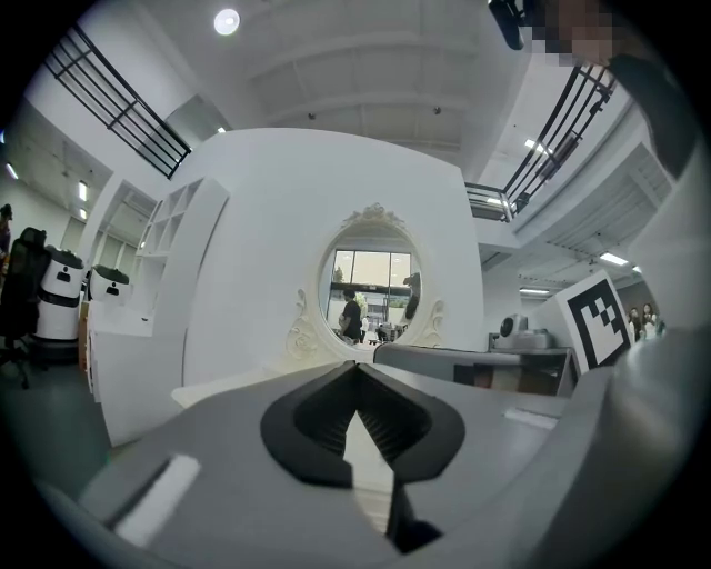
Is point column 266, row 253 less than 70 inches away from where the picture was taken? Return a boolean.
true

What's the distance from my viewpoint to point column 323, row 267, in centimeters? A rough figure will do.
approximately 78 centimeters

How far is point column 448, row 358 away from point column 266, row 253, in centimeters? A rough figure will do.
approximately 98 centimeters

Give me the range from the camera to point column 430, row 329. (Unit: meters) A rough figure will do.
approximately 0.61 meters

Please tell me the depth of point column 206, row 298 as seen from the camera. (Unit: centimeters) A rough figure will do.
approximately 86 centimeters

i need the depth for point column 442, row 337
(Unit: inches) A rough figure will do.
approximately 24 inches

